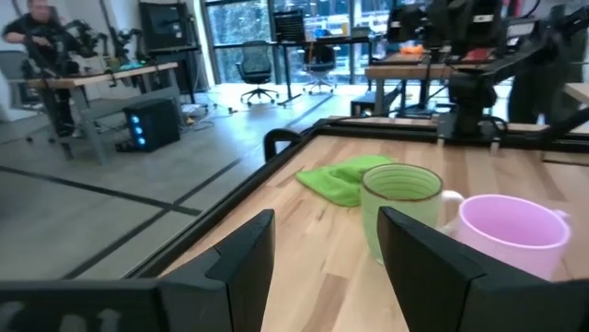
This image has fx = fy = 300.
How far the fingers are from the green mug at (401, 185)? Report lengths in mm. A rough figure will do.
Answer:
about 283 mm
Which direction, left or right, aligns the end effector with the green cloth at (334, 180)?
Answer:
right
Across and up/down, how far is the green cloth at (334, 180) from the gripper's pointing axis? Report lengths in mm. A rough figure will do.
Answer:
right 52 mm / down 137 mm
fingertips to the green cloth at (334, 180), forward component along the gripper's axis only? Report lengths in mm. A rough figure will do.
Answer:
about 377 mm
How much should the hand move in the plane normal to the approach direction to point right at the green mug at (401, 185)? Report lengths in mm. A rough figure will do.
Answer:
right 117 mm / down 89 mm
